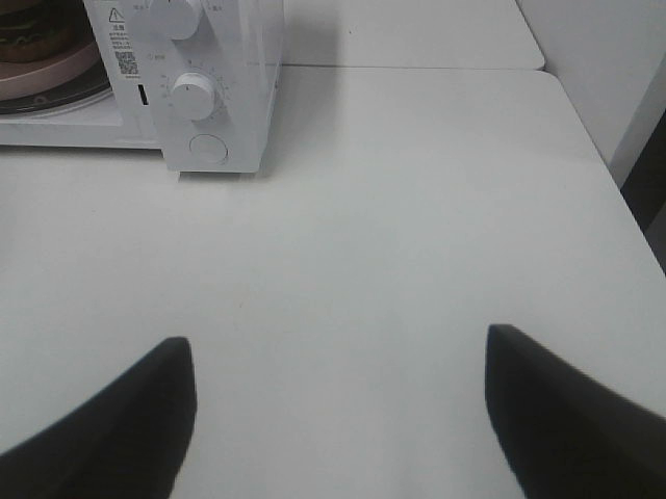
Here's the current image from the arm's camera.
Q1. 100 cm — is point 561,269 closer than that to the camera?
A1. Yes.

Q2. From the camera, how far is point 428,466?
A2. 33.5 cm.

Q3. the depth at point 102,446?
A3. 7.5 cm.

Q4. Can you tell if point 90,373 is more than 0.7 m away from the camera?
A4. No.

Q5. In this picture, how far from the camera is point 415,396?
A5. 36.8 cm.

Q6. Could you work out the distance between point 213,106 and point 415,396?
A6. 28.6 cm.

